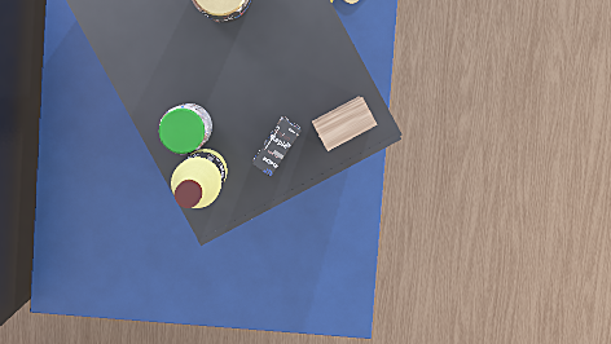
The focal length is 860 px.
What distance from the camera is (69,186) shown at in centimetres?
170.6

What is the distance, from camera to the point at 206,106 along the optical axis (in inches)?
45.97

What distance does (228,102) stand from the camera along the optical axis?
3.832 ft

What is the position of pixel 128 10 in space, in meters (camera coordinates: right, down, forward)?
(-0.239, -0.218, 1.149)

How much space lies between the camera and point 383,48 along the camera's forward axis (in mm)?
1694

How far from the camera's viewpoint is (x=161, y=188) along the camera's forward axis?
5.616 ft

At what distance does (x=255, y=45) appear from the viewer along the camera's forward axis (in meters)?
1.16

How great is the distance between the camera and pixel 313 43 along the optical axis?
116.2cm

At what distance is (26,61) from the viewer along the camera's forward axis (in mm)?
1688

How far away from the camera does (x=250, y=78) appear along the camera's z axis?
1.17 metres

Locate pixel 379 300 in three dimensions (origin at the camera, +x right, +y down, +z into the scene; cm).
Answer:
(21.6, 37.6, 257.7)

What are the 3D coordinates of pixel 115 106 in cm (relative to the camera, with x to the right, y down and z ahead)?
(-37.6, -13.0, 169.0)
